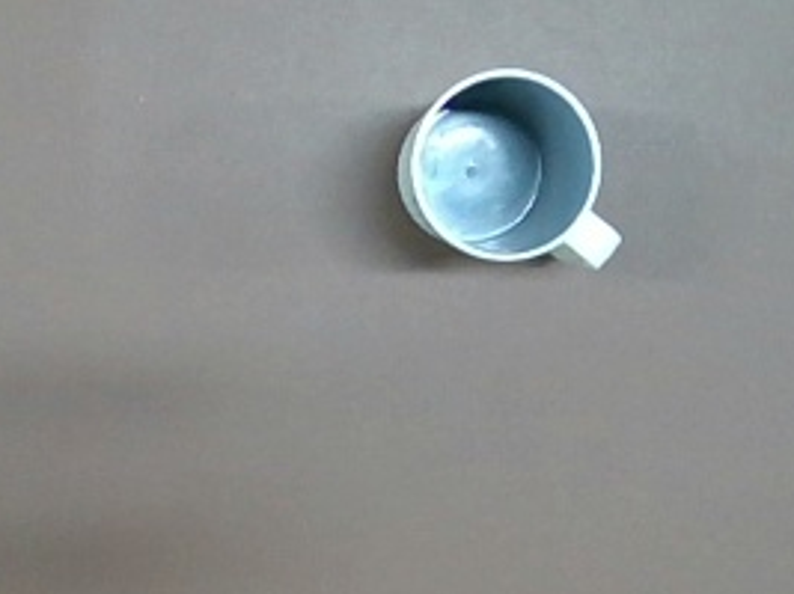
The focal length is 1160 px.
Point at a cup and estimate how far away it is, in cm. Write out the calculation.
Location: (498, 170)
Edges: (399, 156), (598, 172)
Size in the image = sqrt((598 - 399)^2 + (172 - 156)^2) = 200 px
Real size: about 9.4 cm
Distance from the camera = focal length * real size / size in the image = 1160 * 9.4 / 200 = 54.5 cm
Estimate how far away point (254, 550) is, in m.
0.64
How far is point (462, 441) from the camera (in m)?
0.62
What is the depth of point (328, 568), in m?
0.64
